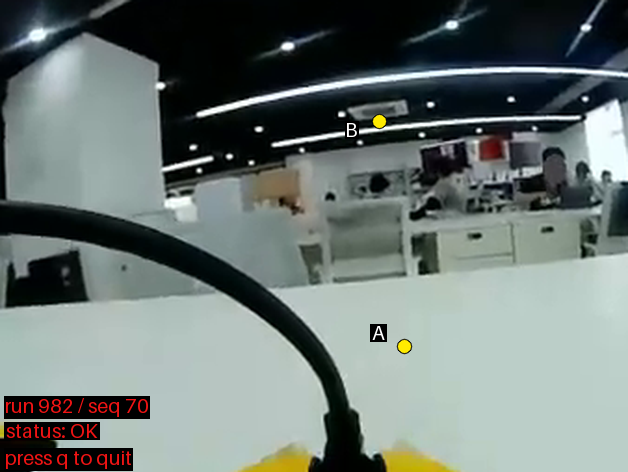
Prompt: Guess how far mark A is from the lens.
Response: About 0.36 m

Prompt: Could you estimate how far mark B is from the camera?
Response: About 5.06 m

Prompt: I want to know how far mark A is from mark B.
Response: About 5.04 m

